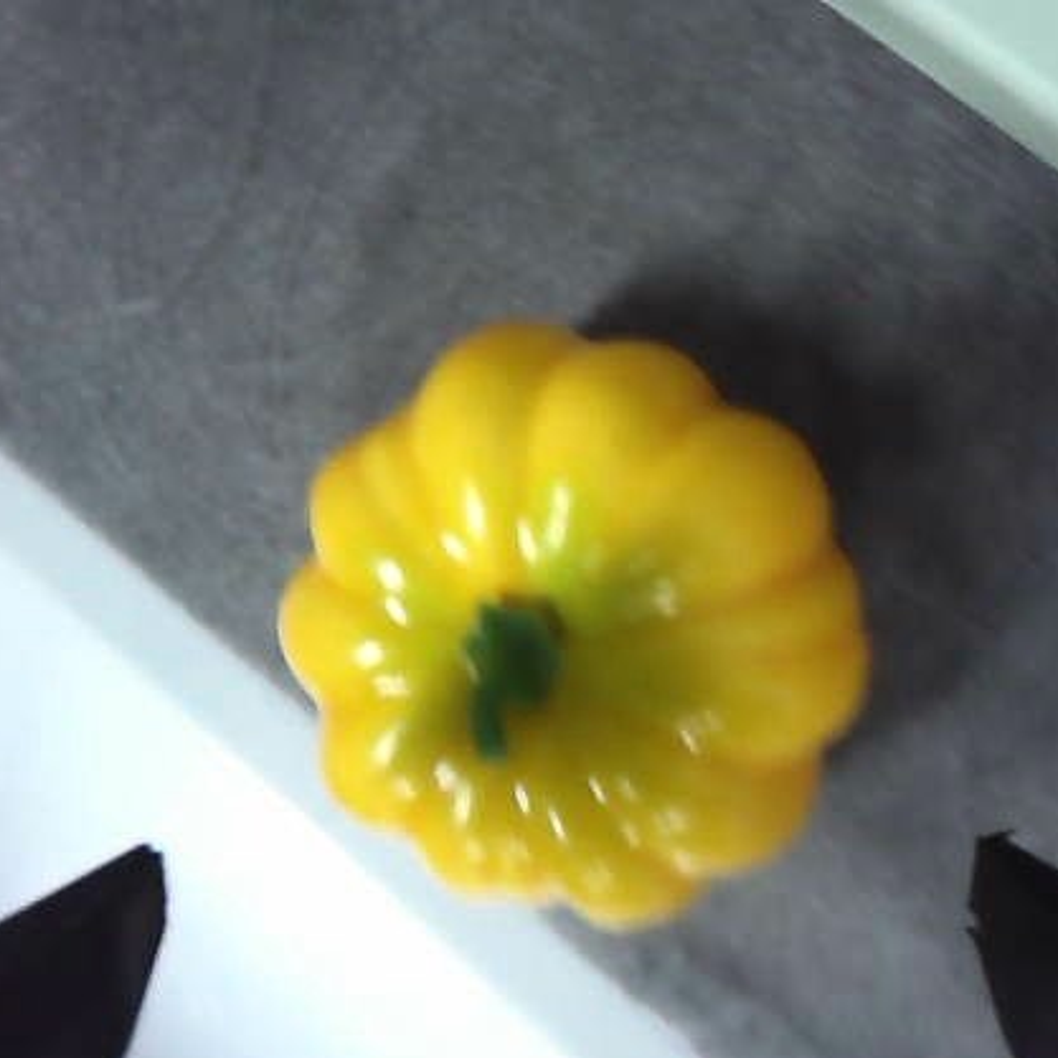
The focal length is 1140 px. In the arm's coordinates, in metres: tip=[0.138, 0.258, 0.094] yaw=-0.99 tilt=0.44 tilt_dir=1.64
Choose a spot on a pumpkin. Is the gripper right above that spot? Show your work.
Pumpkin: at (582, 627)
Going straight down, the gripper lands at: (628, 828)
Gap right in the picture ≈ -0.007 m
Gap up in the picture ≈ 0.024 m
Picture right, in the arm's axes = (cos(yaw), sin(yaw)) = (cos(-0.99), sin(-0.99)) = (0.549, -0.836)
Picture up, in the arm's axes = (-sin(yaw), cos(yaw)) = (0.836, 0.549)
Move = gap right · picture right + gap up · picture up = -0.007 · (0.549, -0.836) + 0.024 · (0.836, 0.549) = (0.016, 0.019) m
New position = tip + move = (0.138, 0.258) + (0.016, 0.019) = (0.154, 0.277) m
Distance to move = √(0.016² + 0.019²) = 0.025 m
Lined up (within 0.02 m)? 0.025 ≥ 0.02, so no
